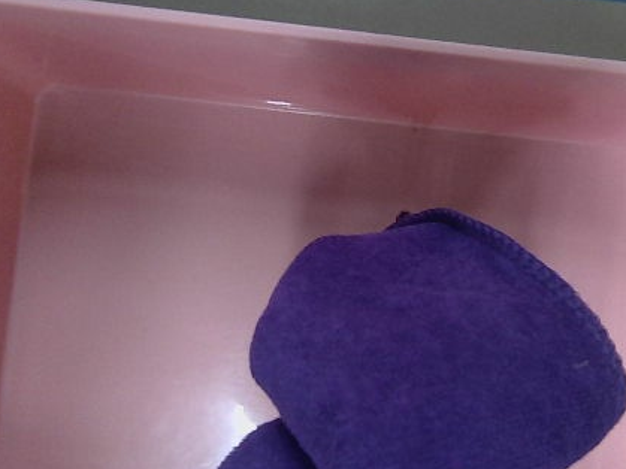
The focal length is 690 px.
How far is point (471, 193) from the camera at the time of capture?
1.069 ft

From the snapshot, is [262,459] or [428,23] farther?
[428,23]

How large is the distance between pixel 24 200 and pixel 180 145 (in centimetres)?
7.6

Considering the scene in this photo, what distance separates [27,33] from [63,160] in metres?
0.08

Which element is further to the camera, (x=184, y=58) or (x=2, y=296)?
(x=2, y=296)

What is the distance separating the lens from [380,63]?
245 mm

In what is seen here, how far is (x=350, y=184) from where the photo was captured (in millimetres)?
327

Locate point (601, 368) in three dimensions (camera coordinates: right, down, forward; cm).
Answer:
(6.9, 3.2, 16.3)

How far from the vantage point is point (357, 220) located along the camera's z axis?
326 mm

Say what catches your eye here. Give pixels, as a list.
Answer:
- purple cloth [434,387]

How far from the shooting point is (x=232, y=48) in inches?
9.76

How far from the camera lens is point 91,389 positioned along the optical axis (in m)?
0.33

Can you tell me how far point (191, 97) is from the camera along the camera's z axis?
32.6 centimetres

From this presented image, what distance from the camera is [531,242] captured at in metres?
0.33

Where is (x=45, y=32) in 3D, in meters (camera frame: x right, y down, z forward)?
(-0.096, -0.073, 0.253)

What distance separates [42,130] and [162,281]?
0.09m

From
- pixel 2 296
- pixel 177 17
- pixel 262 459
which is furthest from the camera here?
pixel 2 296

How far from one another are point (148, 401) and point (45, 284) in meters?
0.07
